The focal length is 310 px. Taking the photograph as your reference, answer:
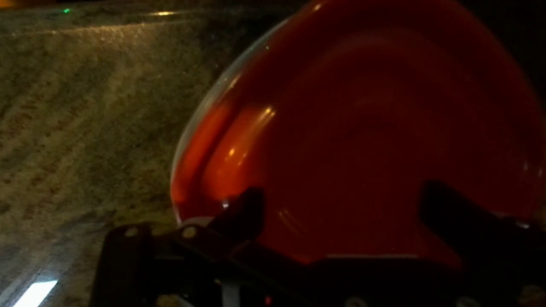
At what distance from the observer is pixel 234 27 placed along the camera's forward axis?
0.203 m

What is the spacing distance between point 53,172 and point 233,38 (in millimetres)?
160

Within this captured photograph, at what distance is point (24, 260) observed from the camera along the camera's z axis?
0.804 feet

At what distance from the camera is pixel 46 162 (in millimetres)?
220

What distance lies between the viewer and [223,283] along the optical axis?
10.0cm

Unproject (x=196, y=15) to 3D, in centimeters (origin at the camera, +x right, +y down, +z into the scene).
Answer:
(-5.0, -8.9, 19.9)

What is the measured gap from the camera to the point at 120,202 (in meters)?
0.236

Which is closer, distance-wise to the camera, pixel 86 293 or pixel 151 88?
pixel 151 88

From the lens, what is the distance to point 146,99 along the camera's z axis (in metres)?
0.213

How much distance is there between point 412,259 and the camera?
0.096 meters

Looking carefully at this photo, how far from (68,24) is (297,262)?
8.05 inches

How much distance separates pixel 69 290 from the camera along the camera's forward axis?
0.259 meters

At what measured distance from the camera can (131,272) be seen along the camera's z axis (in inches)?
3.39

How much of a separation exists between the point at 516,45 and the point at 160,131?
0.265 m

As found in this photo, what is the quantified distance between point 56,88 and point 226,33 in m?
0.116

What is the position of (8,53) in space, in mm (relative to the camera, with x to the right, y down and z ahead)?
(-166, -63, 195)

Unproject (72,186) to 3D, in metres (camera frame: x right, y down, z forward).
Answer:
(-0.148, 0.023, 0.228)

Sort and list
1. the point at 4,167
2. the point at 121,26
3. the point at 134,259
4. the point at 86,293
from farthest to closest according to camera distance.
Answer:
the point at 86,293 → the point at 4,167 → the point at 121,26 → the point at 134,259

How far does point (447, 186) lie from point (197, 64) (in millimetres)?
164

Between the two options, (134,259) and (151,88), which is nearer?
(134,259)

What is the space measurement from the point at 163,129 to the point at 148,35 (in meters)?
0.062

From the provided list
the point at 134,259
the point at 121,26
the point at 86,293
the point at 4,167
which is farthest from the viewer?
the point at 86,293

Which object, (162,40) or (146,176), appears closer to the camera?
(162,40)
